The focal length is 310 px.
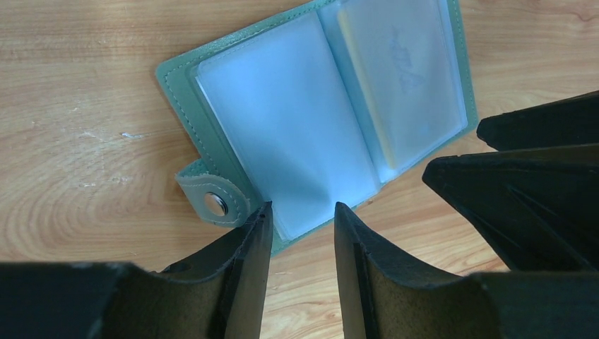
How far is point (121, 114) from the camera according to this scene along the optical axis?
0.393 ft

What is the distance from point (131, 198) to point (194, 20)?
78mm

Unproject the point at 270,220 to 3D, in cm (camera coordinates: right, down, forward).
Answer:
(-1.5, 2.1, 13.3)

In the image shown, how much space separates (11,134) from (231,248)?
0.304 feet

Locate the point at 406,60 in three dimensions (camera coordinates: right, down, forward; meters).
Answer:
(0.052, -0.057, 0.155)

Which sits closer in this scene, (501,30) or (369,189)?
(369,189)

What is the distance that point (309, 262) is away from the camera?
0.17 m

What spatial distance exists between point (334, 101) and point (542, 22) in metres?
0.17

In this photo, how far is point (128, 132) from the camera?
0.12 metres

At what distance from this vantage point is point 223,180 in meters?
0.10

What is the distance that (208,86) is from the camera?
12.2 centimetres

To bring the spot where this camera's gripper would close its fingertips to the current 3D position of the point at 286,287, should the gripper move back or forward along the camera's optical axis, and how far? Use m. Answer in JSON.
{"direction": "forward", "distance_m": 0.022}

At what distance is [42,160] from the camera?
0.11 meters

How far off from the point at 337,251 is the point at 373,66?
8.9 centimetres

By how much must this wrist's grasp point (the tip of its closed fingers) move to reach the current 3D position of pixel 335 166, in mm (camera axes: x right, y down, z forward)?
(17, -21, 4)

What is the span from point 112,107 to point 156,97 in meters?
0.02

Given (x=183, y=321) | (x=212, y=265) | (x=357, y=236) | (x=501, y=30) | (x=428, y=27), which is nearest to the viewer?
(x=183, y=321)

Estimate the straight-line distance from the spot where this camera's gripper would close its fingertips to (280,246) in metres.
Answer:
0.02

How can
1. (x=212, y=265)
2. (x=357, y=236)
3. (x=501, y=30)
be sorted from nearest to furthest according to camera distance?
(x=212, y=265), (x=357, y=236), (x=501, y=30)

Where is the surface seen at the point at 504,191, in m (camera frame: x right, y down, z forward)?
(0.072, 0.007, 0.110)

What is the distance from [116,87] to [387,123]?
0.12 metres

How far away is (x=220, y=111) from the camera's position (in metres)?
0.13

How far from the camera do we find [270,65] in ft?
0.42

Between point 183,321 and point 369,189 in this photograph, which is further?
point 369,189

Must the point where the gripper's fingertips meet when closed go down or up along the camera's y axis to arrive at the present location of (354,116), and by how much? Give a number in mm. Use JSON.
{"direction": "up", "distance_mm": 45}

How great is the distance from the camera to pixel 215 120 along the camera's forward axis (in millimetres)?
127

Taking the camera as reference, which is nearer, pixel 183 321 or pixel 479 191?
pixel 183 321
